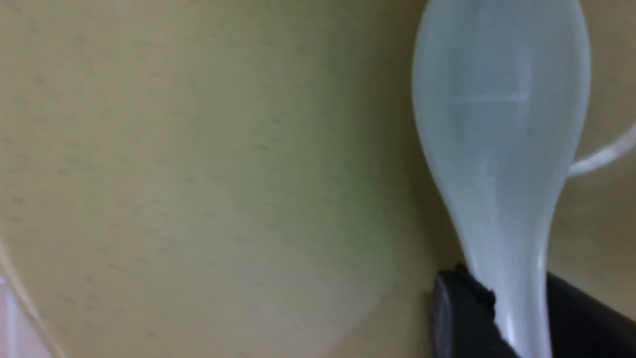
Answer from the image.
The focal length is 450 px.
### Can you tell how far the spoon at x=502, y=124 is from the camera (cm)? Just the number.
13.2

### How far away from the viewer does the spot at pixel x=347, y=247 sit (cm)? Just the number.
13.1

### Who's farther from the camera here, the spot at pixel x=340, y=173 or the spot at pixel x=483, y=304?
spot at pixel x=340, y=173

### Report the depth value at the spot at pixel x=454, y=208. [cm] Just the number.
12.5

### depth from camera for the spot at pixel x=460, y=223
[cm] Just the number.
12.4

